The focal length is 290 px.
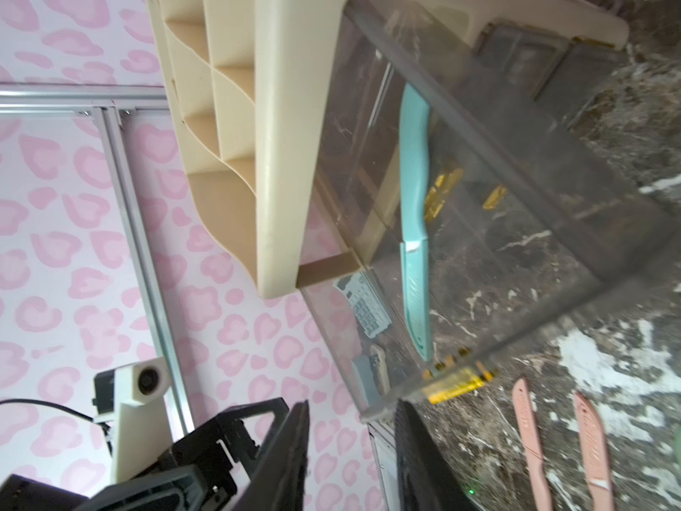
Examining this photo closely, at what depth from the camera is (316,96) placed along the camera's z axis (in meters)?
0.12

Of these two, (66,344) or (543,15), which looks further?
(66,344)

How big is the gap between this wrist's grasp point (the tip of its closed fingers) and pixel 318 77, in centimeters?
12.1

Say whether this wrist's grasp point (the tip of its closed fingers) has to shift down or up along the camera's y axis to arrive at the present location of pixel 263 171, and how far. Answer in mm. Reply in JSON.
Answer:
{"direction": "up", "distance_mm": 91}

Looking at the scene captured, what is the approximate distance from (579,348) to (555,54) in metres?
0.24

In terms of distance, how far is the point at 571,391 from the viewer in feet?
0.91

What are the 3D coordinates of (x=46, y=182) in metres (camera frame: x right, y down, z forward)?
(-0.500, -0.116, 0.503)

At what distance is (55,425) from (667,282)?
82.9 centimetres

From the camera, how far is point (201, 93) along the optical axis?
0.20 m

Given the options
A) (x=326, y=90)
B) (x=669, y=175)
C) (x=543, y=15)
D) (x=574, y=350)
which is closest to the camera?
(x=326, y=90)

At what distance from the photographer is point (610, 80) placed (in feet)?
0.68

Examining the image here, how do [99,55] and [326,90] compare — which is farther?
[99,55]

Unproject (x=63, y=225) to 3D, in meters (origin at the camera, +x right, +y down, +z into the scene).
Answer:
(-0.480, -0.049, 0.512)

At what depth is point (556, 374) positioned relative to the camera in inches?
11.31

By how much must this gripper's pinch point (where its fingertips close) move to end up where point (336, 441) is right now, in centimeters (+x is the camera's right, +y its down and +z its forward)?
(-1.1, 38.7, 62.7)

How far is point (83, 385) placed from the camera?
0.52m

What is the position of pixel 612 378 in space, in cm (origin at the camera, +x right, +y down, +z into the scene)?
(24.1, 10.2, 24.4)

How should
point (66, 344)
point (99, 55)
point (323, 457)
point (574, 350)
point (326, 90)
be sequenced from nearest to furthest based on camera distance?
point (326, 90) → point (574, 350) → point (99, 55) → point (66, 344) → point (323, 457)

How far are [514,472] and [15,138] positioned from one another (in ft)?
2.90

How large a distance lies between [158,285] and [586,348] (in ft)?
2.08

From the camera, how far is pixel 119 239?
544 mm

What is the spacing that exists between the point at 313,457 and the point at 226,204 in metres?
0.66

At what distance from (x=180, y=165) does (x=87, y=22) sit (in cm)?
23.0

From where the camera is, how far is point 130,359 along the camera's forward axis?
0.55 metres

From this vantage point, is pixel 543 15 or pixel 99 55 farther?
pixel 99 55

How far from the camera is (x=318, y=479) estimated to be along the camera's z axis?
701 millimetres

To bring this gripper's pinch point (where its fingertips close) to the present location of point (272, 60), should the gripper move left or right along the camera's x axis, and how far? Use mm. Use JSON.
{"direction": "left", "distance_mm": 29}
